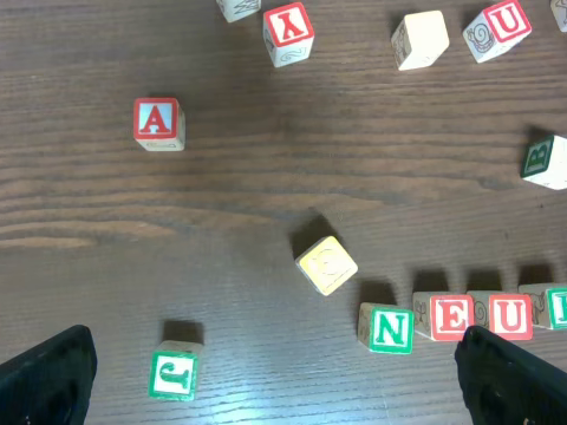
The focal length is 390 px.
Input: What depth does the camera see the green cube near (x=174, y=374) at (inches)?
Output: 9.7 inches
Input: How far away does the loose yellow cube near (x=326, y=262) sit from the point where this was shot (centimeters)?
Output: 26.1 centimeters
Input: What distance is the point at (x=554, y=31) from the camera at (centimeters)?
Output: 32.8 centimeters
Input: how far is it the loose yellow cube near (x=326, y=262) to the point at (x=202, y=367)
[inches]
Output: 4.7 inches
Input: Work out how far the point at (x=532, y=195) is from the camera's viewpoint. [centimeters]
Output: 31.0 centimeters
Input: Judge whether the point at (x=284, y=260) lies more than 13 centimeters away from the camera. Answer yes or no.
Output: Yes
